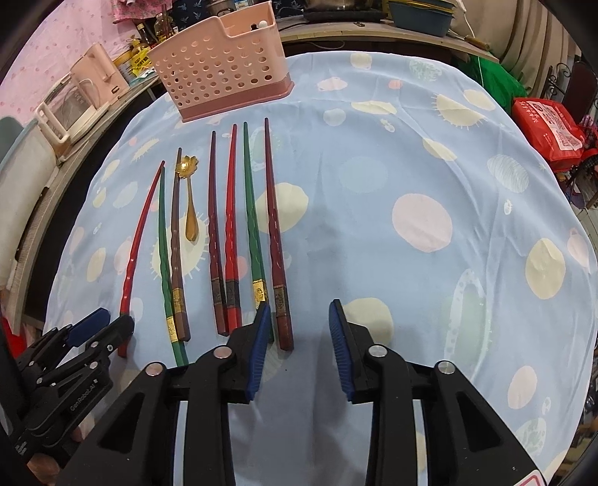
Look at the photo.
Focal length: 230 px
**In terms of distance to the camera, which is greater: the gold flower-headed spoon at (190, 202) or the cloth at (411, 224)?**
The gold flower-headed spoon is deeper.

**Depth estimate for the surface at (458, 152), please.**
Estimated at 16.4 cm.

**The pink perforated utensil basket at (224, 67) — depth?**
Maybe 21.8 cm.

**How far from the camera would you say the surface at (150, 191) is?**
Its depth is about 23.0 cm.

**What's the range from the camera to the surface at (224, 161)?**
Roughly 21.9 cm from the viewpoint.

**Give me the direct distance from the surface at (458, 152) to the cloth at (411, 224).**
Roughly 10.3 cm in a straight line.

**Tell me the distance between the pink perforated utensil basket at (224, 67) and the gold flower-headed spoon at (190, 202).**
Somewhere around 19.2 cm.

